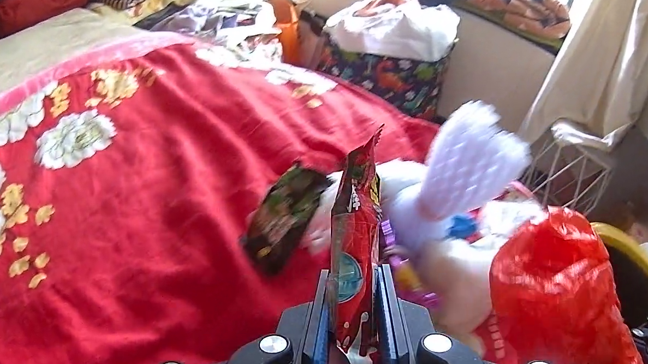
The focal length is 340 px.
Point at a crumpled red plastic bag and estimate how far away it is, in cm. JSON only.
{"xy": [559, 285], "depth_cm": 9.8}
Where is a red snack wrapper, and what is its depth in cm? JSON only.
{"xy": [354, 247], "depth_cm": 10.6}
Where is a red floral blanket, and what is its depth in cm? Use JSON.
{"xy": [106, 263], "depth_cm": 19.1}
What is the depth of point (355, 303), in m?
0.099
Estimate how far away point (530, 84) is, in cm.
132.2
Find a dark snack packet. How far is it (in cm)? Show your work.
Position in the image: (289, 217)
Opposite edges: (253, 263), (313, 170)
Size in pixels = √((313 - 253)² + (263 - 170)²) = 111 px
Actual size ≈ 7.4 cm
Distance = focal length × actual size / size in pixels = 340 × 7.4 / 111 = 22.7 cm
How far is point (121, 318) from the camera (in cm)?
16.9
